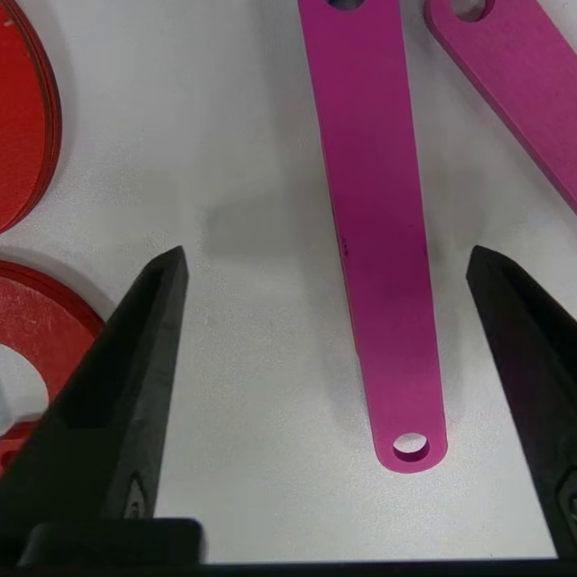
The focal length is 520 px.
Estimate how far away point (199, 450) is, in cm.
15.7
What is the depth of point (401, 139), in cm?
11.0
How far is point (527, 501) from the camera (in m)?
0.159
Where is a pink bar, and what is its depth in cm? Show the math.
Pixel: (352, 37)
Edges: (338, 239), (424, 225)
Size in the image = √((424 - 338)² + (239 - 225)²) = 87 px
Real size ≈ 1.9 cm
Depth = focal length × real size / size in the image = 520 × 1.9 / 87 = 11.4 cm
